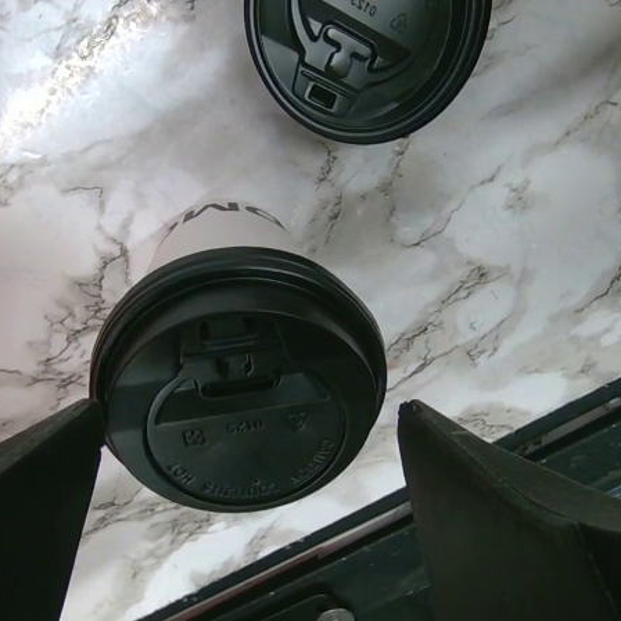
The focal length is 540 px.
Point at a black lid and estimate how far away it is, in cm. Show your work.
Location: (362, 70)
Opposite edges: (259, 72), (470, 72)
Size in pixels = 470 − 259 = 211 px
Physical size ≈ 8.2 cm
Depth = focal length × physical size ÷ size in pixels = 540 × 8.2 ÷ 211 = 21.0 cm
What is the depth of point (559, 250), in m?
0.28
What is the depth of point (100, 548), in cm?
34.9
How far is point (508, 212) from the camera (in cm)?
26.2
